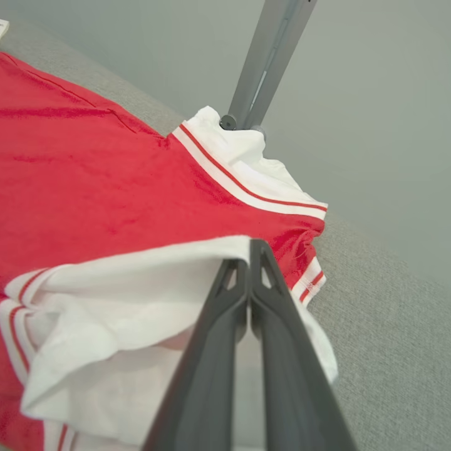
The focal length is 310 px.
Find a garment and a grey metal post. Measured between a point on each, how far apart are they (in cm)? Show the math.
Garment: pixel (8, 180), depth ≈ 20.4 cm
Grey metal post: pixel (261, 85), depth ≈ 54.0 cm
Difference in the image plane ≈ 29.0 cm
Depth difference = 54.0 - 20.4 = 33.6 cm
Distance = √(difference in the image plane² + depth difference²) = √(29.0² + 33.6²) = 44.4 cm
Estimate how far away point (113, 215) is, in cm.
21.9
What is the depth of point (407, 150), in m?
0.492
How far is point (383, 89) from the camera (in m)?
0.460
